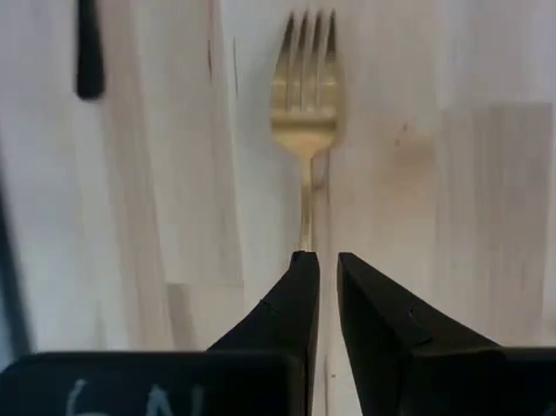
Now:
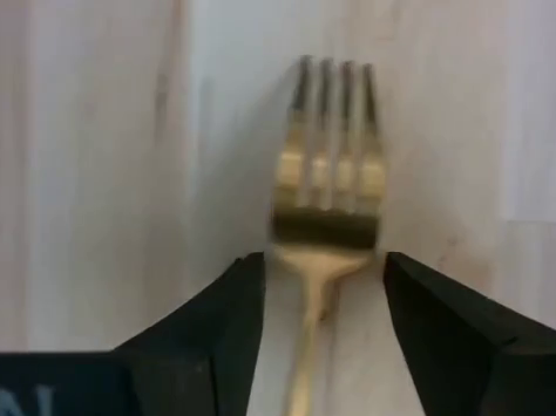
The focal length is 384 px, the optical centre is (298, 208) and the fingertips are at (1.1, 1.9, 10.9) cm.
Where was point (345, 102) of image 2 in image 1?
[314, 41]
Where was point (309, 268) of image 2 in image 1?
[298, 145]
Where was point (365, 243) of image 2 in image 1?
[330, 128]
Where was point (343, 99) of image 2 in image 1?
[313, 38]
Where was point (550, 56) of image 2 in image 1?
out of view
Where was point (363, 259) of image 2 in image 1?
[331, 138]
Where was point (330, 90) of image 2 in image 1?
[305, 33]
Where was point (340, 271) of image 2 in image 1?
[317, 146]
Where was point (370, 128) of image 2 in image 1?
[329, 57]
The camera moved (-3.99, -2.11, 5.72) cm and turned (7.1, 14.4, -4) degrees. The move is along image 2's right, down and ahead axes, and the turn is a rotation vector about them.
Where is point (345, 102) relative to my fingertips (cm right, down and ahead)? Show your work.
Same point in image 1: (314, 41)
Lens distortion: small
Without the rotation = (314, 41) rotated by (-7.1, -14.4, 4) degrees = (228, 91)
Parallax in x = 228 − 345 = -117 px
Pixels from centre = 228 − 298 = -70 px
Depth = (focal length × move right − pixels from centre × move ahead) ÷ parallax = (384 × (-3.99) − (-70) × 5.72) ÷ (-117) = (-1532.16 − (-400.4)) ÷ (-117) = -1131.76 ÷ (-117) = 9.7 cm
Right of the camera = (x − centre x) × depth ÷ focal length = (345 − 298) × 9.7 ÷ 384 = 1.2 cm
Down from the camera = (y − centre y) × depth ÷ focal length = (102 − 208) × 9.7 ÷ 384 = -2.7 cm
Offset = (right, down, depth) − fingertips = (1.2, -2.7, 9.7) − (1.1, 1.9, 10.9) = (0.1, -4.6, -1.2) cm
Between the fingers? no
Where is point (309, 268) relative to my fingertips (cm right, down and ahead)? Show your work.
Same point in image 1: (298, 145)
Lens distortion: small
Without the rotation = (298, 145) rotated by (-7.1, -14.4, 4) degrees = (203, 189)
Parallax in x = 203 − 309 = -106 px
Pixels from centre = 203 − 298 = -95 px
Depth = (focal length × move right − pixels from centre × move ahead) ÷ parallax = (384 × (-3.99) − (-95) × 5.72) ÷ (-106) = (-1532.16 − (-543.4)) ÷ (-106) = -988.76 ÷ (-106) = 9.3 cm
Right of the camera = (x − centre x) × depth ÷ focal length = (309 − 298) × 9.3 ÷ 384 = 0.3 cm
Down from the camera = (y − centre y) × depth ÷ focal length = (268 − 208) × 9.3 ÷ 384 = 1.5 cm
Offset = (right, down, depth) − fingertips = (0.3, 1.5, 9.3) − (1.1, 1.9, 10.9) = (-0.8, -0.4, -1.6) cm
Between the fingers? yes
